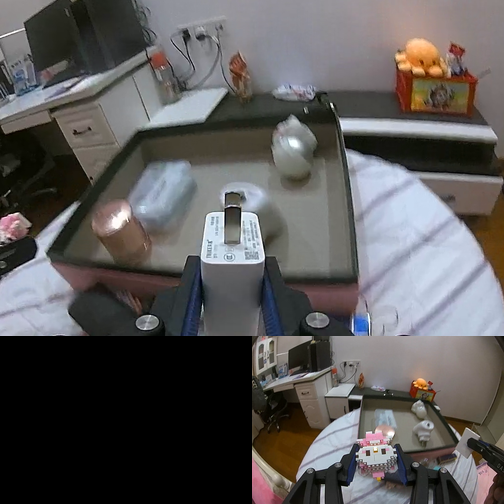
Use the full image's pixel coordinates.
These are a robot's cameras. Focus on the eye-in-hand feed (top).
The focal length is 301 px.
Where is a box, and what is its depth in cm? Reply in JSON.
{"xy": [205, 281], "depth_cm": 10.7}
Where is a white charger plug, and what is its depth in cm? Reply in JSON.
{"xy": [233, 281], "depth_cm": 10.6}
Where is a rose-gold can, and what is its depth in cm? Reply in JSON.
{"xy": [120, 232], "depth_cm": 26.4}
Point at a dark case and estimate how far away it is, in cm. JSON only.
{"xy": [101, 312], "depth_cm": 21.1}
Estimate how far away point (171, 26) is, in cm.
126.7
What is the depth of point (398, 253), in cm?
22.8
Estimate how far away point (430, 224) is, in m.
0.239
